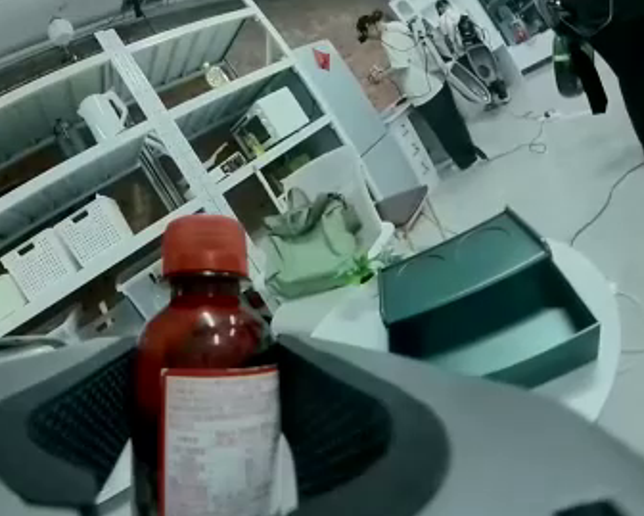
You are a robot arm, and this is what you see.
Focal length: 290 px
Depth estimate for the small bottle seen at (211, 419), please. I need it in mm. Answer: 78 mm.
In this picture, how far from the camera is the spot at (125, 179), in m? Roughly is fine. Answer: 1.42 m.
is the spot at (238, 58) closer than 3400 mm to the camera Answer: Yes.
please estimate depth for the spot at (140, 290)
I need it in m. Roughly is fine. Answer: 0.94 m.
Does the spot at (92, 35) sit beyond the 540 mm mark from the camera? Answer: Yes.
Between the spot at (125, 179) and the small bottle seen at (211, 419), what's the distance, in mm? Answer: 1830 mm.
